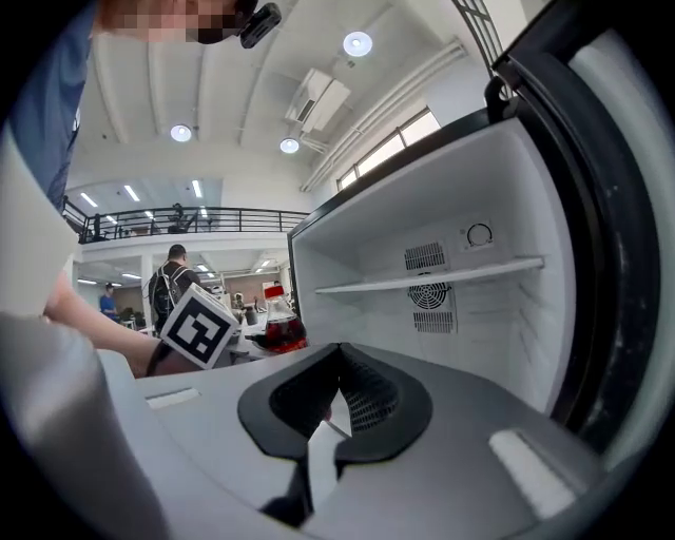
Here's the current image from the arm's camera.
How far apart are pixel 286,271 and pixel 362,303 in real space, point to point? Report lengths in m. Answer in JSON.
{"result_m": 5.93}
Say which is nearer to the lens: pixel 222,213 or pixel 286,271. Answer in JSON.
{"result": "pixel 222,213"}
Pixel 394,138 or pixel 362,303, farther from camera? Answer in JSON.
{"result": "pixel 394,138"}
More than 1 m between the camera and pixel 397,126? Answer in JSON.
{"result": true}
For this image, determine the depth of pixel 235,232. Report lengths in m. Answer in JSON.
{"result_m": 3.80}
Estimate the camera's range to pixel 198,204. Report lengths in m. Answer in JSON.
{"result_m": 3.52}
